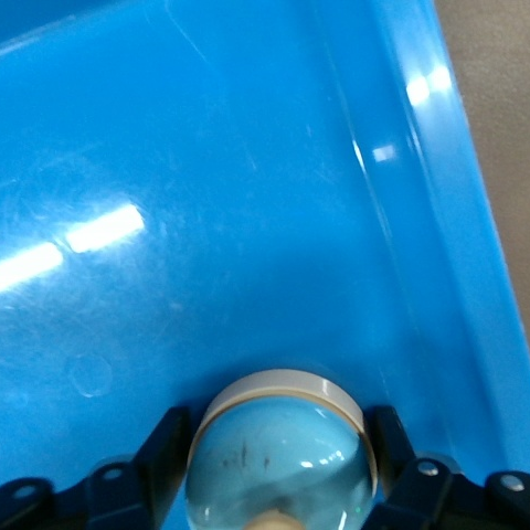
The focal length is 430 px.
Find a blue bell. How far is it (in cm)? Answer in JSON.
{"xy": [283, 443], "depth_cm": 11.3}
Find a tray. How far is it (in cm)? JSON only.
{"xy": [230, 221], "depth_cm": 13.9}
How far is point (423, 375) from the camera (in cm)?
14.6
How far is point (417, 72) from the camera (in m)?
0.108
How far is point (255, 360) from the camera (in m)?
0.147
